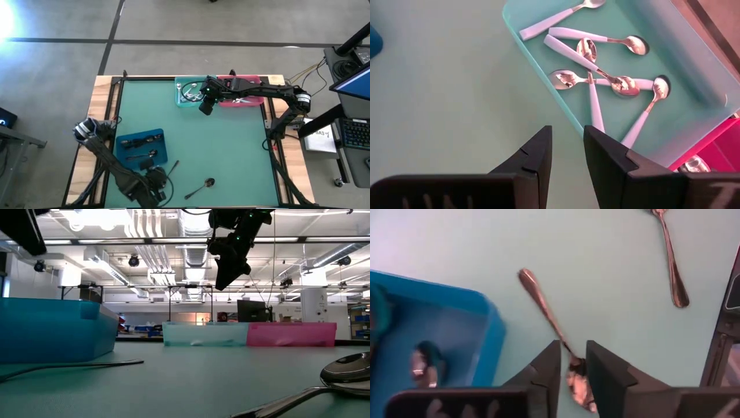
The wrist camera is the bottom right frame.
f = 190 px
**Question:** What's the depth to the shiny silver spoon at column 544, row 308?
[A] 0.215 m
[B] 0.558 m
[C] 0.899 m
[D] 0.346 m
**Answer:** [A]

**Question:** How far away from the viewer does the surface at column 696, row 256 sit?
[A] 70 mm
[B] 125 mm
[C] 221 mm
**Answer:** [C]

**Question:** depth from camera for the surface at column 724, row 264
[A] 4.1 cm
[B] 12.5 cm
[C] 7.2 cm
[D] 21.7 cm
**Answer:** [D]

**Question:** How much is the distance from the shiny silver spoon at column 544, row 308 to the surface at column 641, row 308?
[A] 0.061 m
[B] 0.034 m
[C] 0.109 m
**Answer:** [C]

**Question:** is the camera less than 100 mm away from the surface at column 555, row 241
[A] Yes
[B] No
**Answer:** [B]

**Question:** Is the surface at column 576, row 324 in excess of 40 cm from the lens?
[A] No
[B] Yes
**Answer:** [A]

